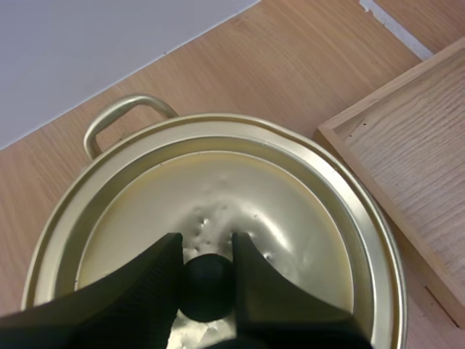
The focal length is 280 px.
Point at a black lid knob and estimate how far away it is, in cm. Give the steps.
Pixel: (208, 285)
Edge pixels: (206, 254), (206, 322)
Apparent span = 322 - 254 = 68 px
Physical span ~ 2.6 cm
Depth = focal length * physical span / apparent span = 280 * 2.6 / 68 = 10.7 cm
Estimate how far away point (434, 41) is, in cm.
24.8
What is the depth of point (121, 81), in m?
0.263
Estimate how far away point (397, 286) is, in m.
0.128
